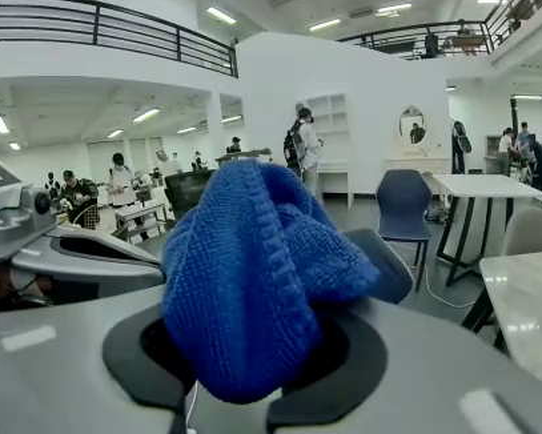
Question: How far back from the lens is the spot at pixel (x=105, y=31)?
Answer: 1.6 metres

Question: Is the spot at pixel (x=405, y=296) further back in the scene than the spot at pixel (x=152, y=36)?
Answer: no

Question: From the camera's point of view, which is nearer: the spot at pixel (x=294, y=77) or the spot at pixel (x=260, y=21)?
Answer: the spot at pixel (x=294, y=77)

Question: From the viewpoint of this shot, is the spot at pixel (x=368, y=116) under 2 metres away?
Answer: no

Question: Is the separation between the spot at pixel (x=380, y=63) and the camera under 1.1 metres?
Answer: no

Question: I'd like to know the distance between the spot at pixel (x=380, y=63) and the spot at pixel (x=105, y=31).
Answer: 4.3 metres

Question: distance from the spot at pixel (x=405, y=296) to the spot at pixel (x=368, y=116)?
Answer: 3.1 metres

